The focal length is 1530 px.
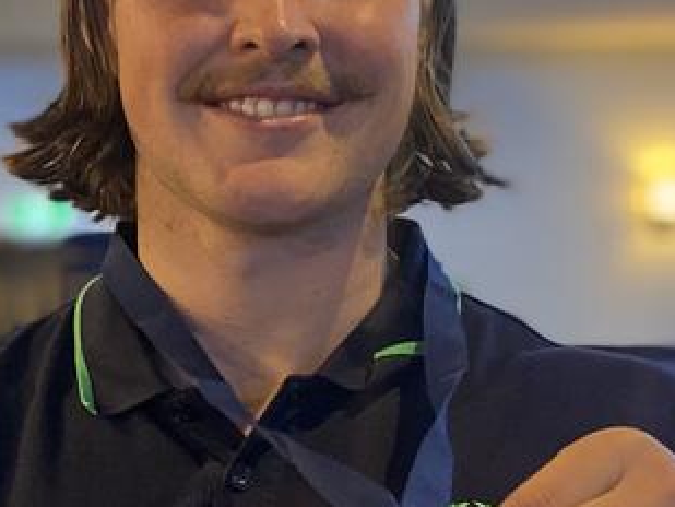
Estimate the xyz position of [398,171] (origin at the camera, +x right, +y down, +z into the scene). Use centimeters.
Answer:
(4, -6, 109)

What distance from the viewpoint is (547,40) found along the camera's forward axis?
6.97 meters

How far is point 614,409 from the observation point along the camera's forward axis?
973 mm

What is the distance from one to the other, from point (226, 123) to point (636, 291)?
21.0ft

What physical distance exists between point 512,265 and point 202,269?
6.21 metres

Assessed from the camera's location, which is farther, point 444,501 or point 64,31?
point 64,31

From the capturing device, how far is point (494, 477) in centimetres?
93

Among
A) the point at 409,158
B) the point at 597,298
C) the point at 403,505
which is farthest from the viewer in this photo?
the point at 597,298

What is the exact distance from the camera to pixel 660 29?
680 centimetres

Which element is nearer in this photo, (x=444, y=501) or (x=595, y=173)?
(x=444, y=501)

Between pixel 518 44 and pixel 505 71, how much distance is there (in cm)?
23

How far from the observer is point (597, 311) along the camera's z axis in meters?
7.13

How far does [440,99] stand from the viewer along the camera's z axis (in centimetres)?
111

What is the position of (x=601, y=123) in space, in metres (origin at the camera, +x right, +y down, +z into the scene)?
(1.22, -0.60, 7.21)

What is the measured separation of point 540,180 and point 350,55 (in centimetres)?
636

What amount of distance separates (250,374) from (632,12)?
5.78 m

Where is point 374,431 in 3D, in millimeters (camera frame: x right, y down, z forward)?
(22, 108, 934)

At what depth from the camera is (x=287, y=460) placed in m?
0.90

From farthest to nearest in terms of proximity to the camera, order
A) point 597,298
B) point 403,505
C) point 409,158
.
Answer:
point 597,298, point 409,158, point 403,505

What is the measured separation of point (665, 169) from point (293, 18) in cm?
646

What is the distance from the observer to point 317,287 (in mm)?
978

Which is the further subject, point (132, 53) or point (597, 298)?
point (597, 298)

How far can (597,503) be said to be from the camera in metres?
0.70
